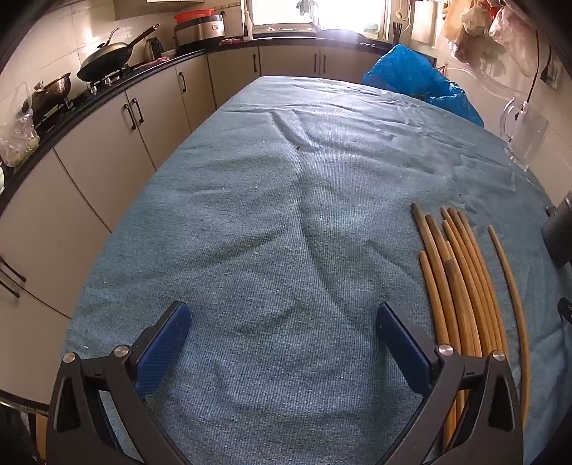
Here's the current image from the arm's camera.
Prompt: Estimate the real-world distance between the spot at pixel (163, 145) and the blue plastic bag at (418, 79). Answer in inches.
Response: roughly 45.2in

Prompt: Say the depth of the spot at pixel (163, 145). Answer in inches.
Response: The depth is 36.0in.

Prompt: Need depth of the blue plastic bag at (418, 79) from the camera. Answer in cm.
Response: 48.3cm.

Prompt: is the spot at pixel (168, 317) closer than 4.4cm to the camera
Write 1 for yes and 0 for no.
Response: 0

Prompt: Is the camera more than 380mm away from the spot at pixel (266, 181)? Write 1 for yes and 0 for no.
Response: 0

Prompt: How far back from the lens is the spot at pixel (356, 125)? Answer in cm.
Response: Depth: 23.9cm.

